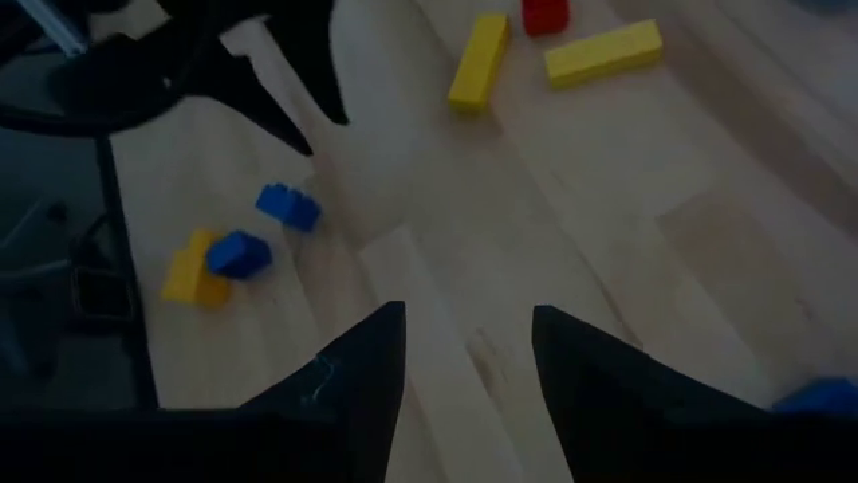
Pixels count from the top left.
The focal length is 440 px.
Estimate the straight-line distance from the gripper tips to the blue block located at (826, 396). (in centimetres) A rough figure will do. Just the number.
21

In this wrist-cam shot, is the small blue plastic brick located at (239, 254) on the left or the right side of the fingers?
left

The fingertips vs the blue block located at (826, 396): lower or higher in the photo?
higher

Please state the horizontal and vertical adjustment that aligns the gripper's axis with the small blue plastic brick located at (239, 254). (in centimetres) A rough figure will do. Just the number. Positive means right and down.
[-15, 6]

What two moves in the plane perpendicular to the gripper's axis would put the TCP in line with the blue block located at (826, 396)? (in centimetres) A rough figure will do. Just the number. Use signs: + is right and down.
[17, 8]

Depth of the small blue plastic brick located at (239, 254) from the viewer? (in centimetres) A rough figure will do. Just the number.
31

